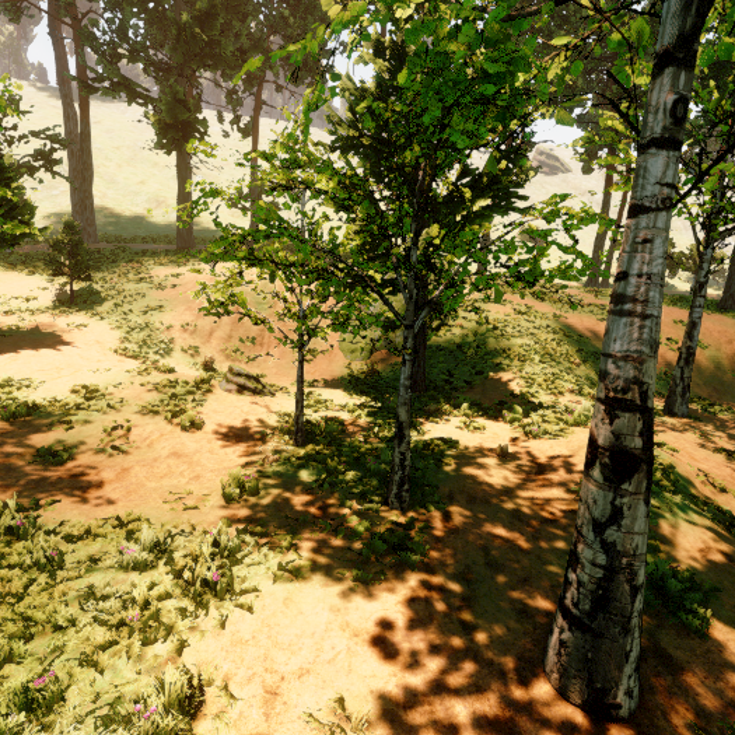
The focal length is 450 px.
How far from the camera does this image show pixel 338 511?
7.85 m

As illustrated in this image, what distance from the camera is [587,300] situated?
24625 millimetres

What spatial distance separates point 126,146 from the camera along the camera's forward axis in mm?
55961

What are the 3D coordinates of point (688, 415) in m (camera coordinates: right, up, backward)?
(10.79, -1.54, -16.00)

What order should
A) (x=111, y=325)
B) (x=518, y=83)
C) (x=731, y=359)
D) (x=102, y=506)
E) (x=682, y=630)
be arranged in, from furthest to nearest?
(x=731, y=359) → (x=111, y=325) → (x=518, y=83) → (x=102, y=506) → (x=682, y=630)

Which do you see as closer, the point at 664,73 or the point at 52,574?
the point at 664,73

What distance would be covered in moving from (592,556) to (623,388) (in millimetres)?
1647

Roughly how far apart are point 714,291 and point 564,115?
63.2 metres

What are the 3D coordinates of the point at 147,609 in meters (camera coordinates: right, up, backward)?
(-2.55, -2.77, -5.21)

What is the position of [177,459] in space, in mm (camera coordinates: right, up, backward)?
(-4082, -1942, -9469)

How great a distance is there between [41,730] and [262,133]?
86.0 metres

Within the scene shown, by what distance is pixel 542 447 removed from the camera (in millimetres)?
11254

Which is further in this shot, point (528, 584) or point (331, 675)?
point (528, 584)

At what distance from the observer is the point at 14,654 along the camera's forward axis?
14.7 feet

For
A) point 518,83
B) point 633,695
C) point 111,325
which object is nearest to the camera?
point 633,695

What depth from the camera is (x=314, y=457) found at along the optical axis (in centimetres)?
986

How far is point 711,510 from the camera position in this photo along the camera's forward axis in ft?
29.7

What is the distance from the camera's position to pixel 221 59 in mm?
24621

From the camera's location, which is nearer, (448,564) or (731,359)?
(448,564)

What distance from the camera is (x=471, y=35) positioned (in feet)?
11.5

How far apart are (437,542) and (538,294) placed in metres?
4.29

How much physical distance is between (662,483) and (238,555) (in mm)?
7856

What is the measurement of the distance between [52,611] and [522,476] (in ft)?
27.0
